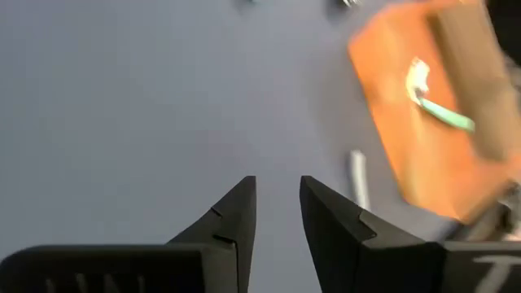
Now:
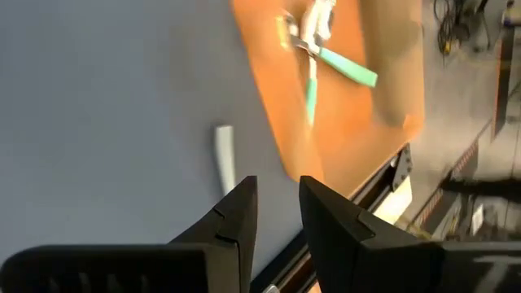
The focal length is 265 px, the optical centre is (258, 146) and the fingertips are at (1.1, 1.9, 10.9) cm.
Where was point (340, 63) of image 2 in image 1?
[439, 111]
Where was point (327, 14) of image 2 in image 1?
[424, 75]
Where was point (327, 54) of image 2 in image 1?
[428, 104]
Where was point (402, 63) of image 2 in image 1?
[492, 108]
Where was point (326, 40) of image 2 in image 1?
[425, 92]
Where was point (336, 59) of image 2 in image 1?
[435, 108]
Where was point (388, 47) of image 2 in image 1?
[477, 98]
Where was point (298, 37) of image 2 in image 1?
[403, 92]
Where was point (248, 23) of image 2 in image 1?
[366, 83]
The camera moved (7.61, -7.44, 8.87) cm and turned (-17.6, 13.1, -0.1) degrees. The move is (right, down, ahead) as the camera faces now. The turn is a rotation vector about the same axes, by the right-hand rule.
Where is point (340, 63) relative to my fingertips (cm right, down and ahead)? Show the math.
Match in image 1: (439, 111)
Lens distortion: small, but there's too little parallax to triangulate reliably
Estimated depth ~ 30.2 cm
Right of the camera ~ 9.4 cm
Down from the camera ~ -9.6 cm
Offset = (right, down, depth) - fingertips = (9.4, -9.6, 30.2) - (1.1, 1.9, 10.9) = (8.3, -11.5, 19.3) cm
Would the fingertips close on that exact spot? no
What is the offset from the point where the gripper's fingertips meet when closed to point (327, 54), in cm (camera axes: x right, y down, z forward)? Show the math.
Match in image 1: (428, 104)
Lens distortion: small
Corrected for the turn = (428, 104) rotated by (17.6, -13.1, 0.1) degrees = (364, 24)
Shift in x = 364 - 327 = 37 px
Pixels from centre = 364 - 258 = 106 px
Depth = (focal length * move right - pixels from centre * move ahead) / shift = (265 * 7.61 - 106 * 8.87) / 37 = (2016.65 - 940.22) / 37 = 1076.43 / 37 = 29.1 cm
Right of the camera = (x - centre x) * depth / focal length = (327 - 258) * 29.1 / 265 = 7.6 cm
Down from the camera = (y - centre y) * depth / focal length = (54 - 146) * 29.1 / 265 = -10.1 cm
Offset = (right, down, depth) - fingertips = (7.6, -10.1, 29.1) - (1.1, 1.9, 10.9) = (6.5, -12.0, 18.2) cm
Would the fingertips close on that exact spot? no
